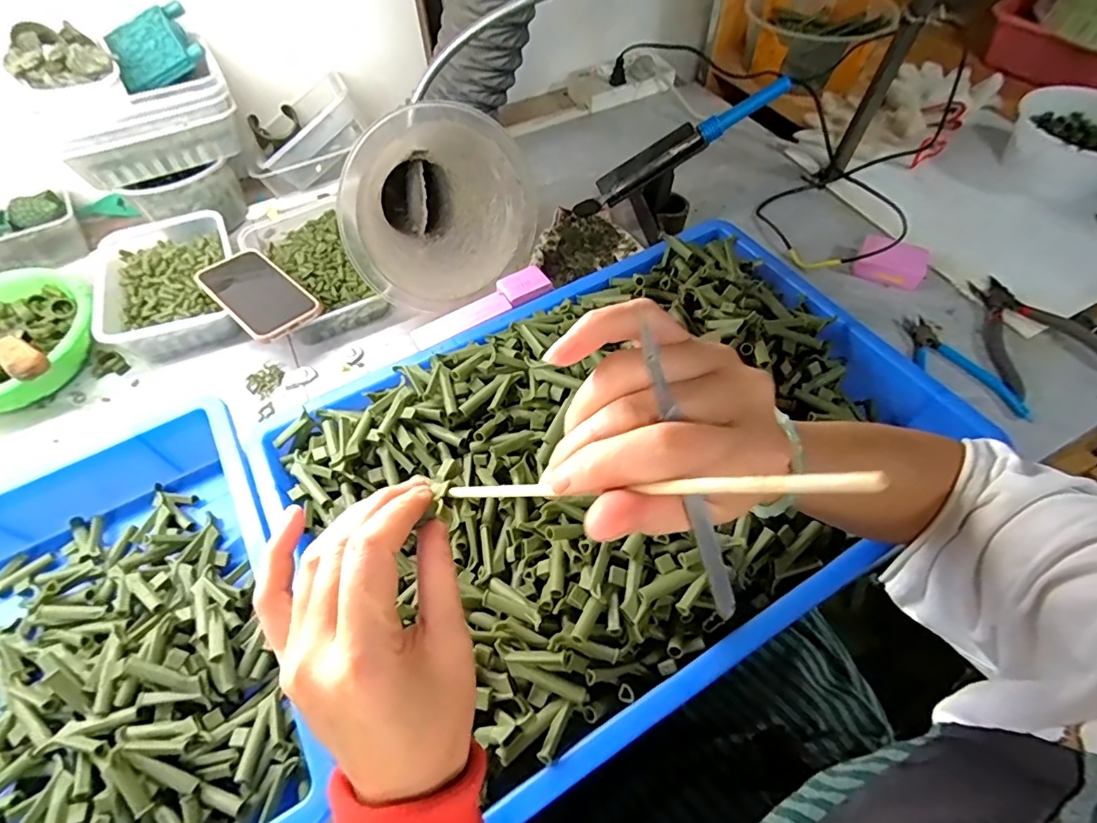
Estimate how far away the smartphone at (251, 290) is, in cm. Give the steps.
Opposite edges: (224, 259), (295, 329)
Physical size parallel to the image plane ≈ 11.7 cm
Size in the image = sqrt((295 - 224)^2 + (329 - 259)^2) = 100 px
Focal length ≈ 520 px
Distance from the camera = focal length * physical size / size in the image = 520 * 11.7 / 100 = 60.8 cm
